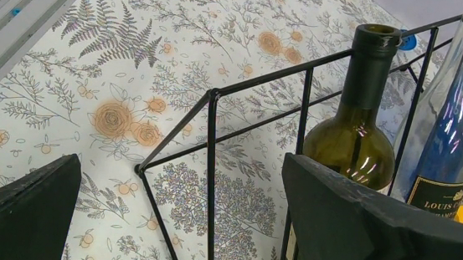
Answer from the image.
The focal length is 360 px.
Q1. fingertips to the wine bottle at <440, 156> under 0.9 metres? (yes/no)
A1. yes

